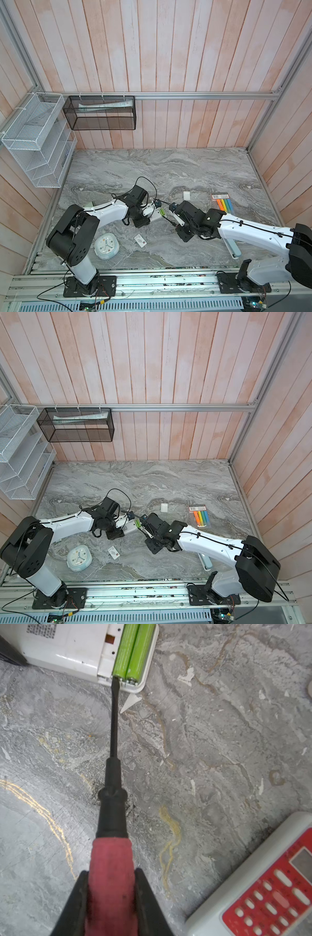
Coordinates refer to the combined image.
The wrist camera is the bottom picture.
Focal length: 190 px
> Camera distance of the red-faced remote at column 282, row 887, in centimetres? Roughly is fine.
around 17 cm
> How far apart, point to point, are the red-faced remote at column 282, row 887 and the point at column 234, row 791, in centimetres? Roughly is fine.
around 7 cm
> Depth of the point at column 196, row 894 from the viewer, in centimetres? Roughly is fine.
around 17 cm
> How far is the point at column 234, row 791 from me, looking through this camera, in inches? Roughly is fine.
around 7 in
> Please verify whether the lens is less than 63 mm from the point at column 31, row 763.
no
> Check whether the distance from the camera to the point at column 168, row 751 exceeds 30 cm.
no
